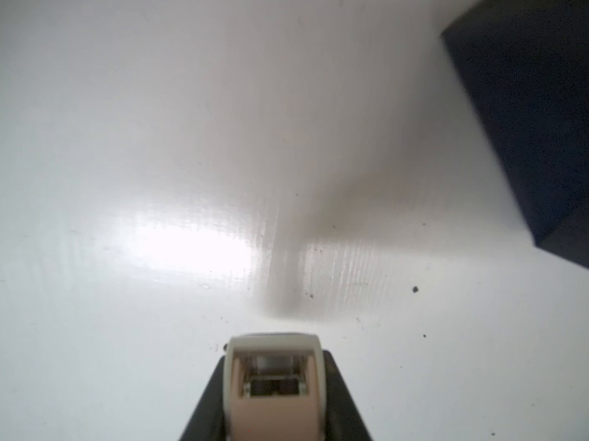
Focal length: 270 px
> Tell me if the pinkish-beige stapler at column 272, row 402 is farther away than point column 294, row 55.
Nope.
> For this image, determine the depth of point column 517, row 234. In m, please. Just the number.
0.147
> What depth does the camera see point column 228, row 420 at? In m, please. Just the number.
0.063
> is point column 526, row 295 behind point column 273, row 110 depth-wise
Yep.
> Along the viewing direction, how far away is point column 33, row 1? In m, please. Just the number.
0.095
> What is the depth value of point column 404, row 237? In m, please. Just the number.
0.144
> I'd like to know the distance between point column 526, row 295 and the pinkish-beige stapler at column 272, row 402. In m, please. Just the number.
0.159
